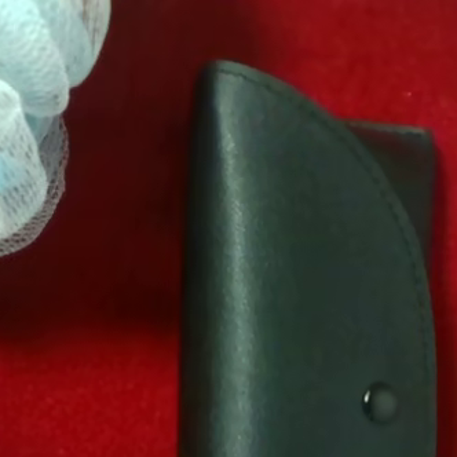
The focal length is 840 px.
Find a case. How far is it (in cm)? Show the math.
Pixel: (306, 399)
Edge pixels: (182, 361), (435, 361)
Size in pixels = 435 - 182 = 253 px
Real size: about 6.5 cm
Depth = focal length * real size / size in pixels = 840 * 6.5 / 253 = 21.6 cm
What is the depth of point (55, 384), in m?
0.236
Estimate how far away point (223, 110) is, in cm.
20.9
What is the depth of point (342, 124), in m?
0.215
